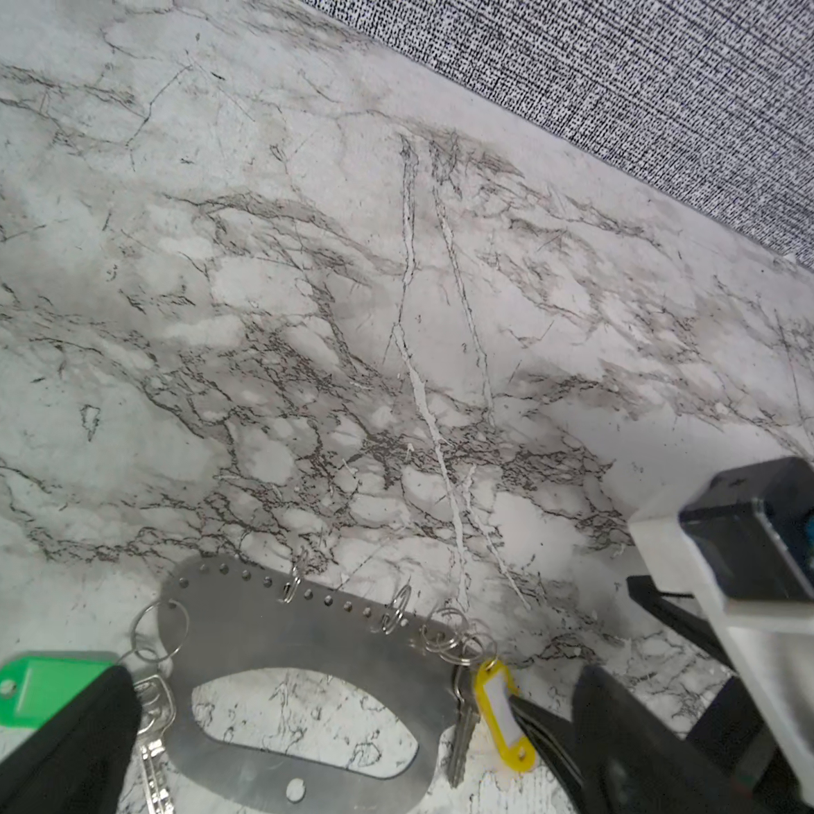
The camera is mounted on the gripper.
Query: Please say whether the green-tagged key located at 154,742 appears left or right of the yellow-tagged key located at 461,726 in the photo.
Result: Left
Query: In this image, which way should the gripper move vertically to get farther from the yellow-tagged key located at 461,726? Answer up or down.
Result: Up
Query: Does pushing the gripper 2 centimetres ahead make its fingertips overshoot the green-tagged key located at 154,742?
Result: No
